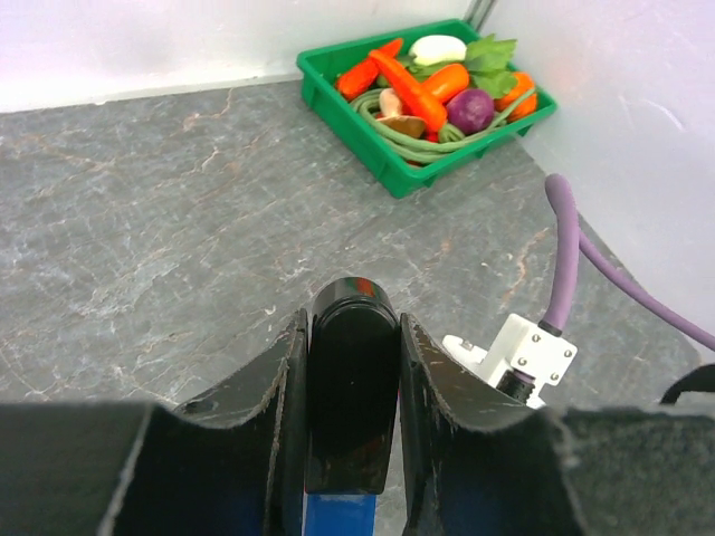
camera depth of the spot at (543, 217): 65.8 centimeters
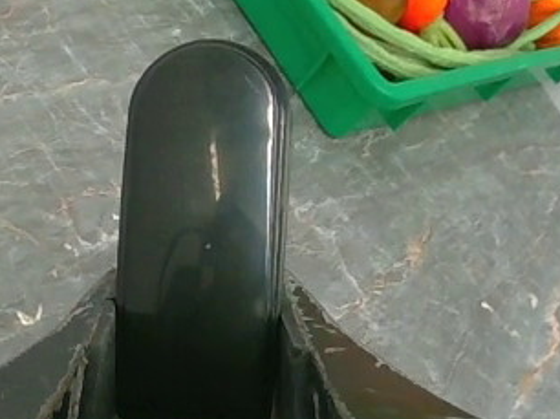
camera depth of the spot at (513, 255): 50.4 centimeters
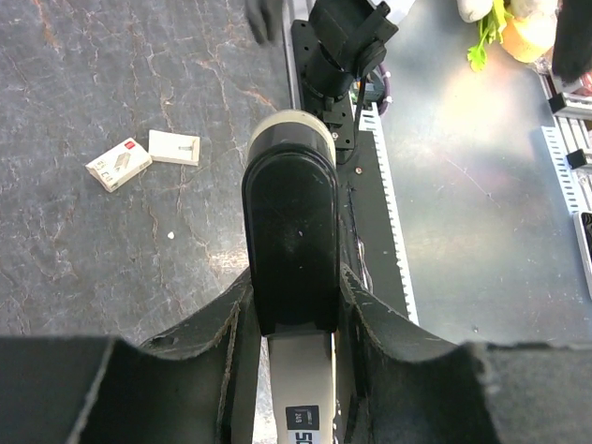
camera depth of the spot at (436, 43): 61.5 centimeters
